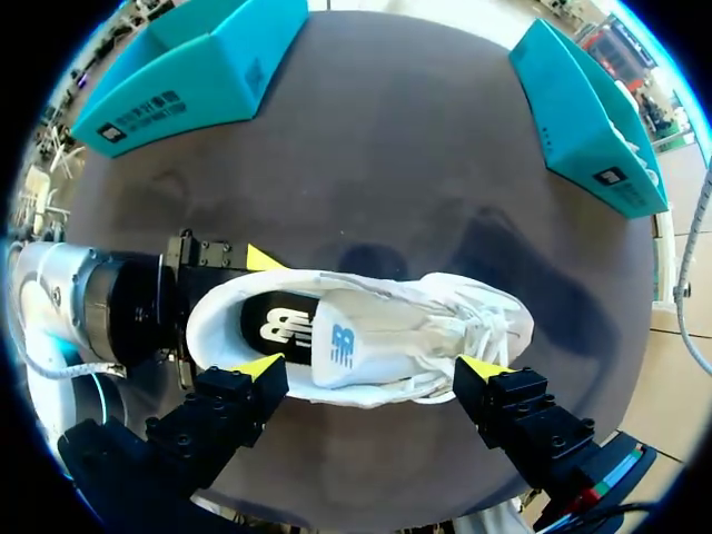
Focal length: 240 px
> How much distance separates the camera from the surface at <243, 264> in millimetres?
165
> How far does the camera sit from the surface at <540, 221> in millimetres?
247
> Quick one: depth of the surface at <371, 337> in millimetres?
136
> Measure the straight-line distance from the surface at <540, 221> to the surface at <540, 350>. I need it in millimetres.
174
> Is the surface at <356, 327> at less than 300 mm from the camera?
Yes
> camera distance: the surface at <231, 131> less than the surface at <540, 350>?
Yes
